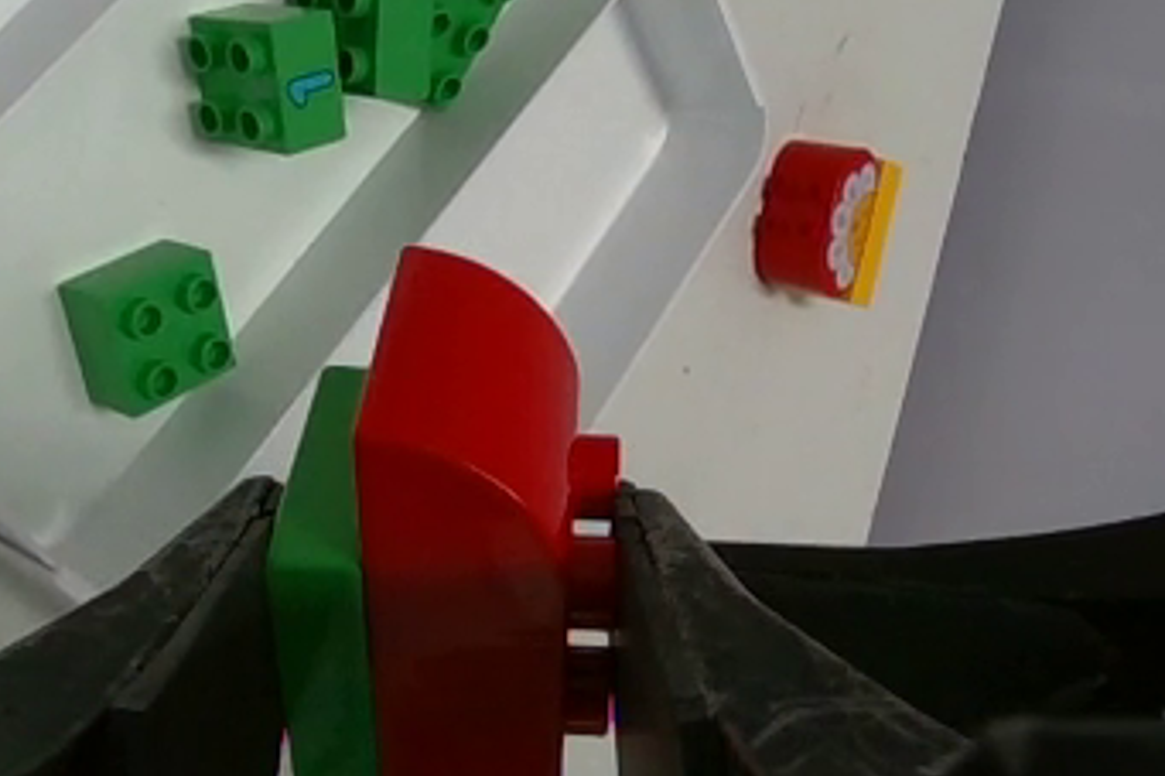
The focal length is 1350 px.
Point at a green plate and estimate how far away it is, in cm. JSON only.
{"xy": [329, 729], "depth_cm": 13.7}
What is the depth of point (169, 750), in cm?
8.9
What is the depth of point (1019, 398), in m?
0.747
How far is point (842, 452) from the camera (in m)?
0.681
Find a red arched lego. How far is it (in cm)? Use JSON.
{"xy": [476, 524], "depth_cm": 12.0}
